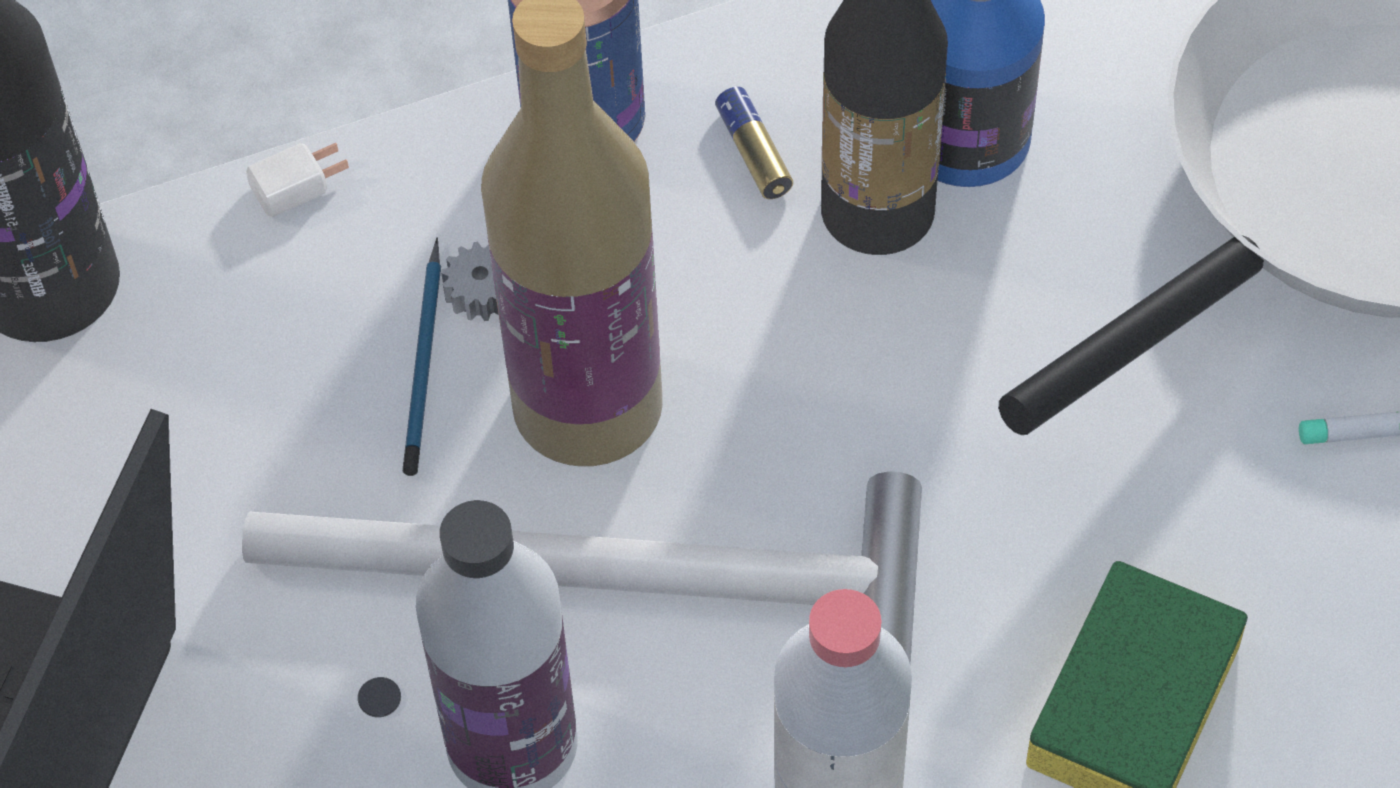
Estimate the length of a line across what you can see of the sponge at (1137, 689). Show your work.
Real size ≈ 6.9 cm
Edge pixels: (1067, 658), (1205, 720)
Size in pixels = √((1205 − 1067)² + (720 − 658)²) = 151 px
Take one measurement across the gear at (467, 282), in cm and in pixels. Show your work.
Real size ≈ 3.9 cm
Edge pixels: (463, 247), (473, 318)
Size in pixels = √((473 − 463)² + (318 − 247)²) = 72 px
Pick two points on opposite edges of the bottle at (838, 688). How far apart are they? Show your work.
Real size ≈ 5.8 cm
Edge pixels: (774, 688), (910, 688)
Size in pixels = 910 − 774 = 136 px
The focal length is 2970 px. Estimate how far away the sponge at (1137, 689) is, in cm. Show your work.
Depth = focal length × real size ÷ size in pixels = 2970 × 6.9 ÷ 151 = 135.7 cm
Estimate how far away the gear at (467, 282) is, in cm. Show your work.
Depth = focal length × real size ÷ size in pixels = 2970 × 3.9 ÷ 72 = 160.9 cm
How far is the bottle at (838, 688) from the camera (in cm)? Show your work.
Depth = focal length × real size ÷ size in pixels = 2970 × 5.8 ÷ 136 = 126.7 cm
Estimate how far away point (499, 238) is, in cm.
133.6
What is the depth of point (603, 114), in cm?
130.8
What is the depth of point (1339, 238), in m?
1.535
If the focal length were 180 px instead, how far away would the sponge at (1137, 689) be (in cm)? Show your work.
Depth = focal length × real size ÷ size in pixels = 180 × 6.9 ÷ 151 = 8.2 cm
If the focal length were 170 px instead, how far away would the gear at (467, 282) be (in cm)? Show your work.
Depth = focal length × real size ÷ size in pixels = 170 × 3.9 ÷ 72 = 9.2 cm
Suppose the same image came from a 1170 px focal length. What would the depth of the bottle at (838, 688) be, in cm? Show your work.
Depth = focal length × real size ÷ size in pixels = 1170 × 5.8 ÷ 136 = 49.9 cm
